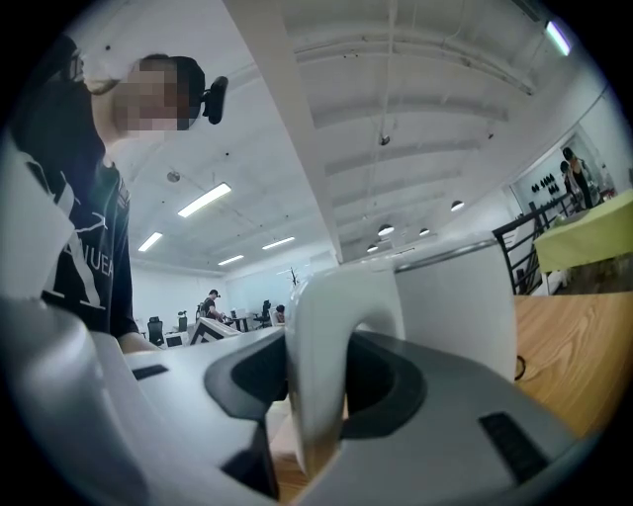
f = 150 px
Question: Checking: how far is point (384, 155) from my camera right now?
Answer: The camera is 3.45 m from point (384, 155).

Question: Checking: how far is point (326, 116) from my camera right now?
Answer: The camera is 2.14 m from point (326, 116).

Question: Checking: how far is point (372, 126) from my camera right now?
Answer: The camera is 2.54 m from point (372, 126).

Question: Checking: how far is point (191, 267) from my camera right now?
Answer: The camera is 5.16 m from point (191, 267).

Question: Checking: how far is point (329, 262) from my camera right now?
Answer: The camera is 6.10 m from point (329, 262).

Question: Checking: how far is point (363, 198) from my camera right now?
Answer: The camera is 5.13 m from point (363, 198).

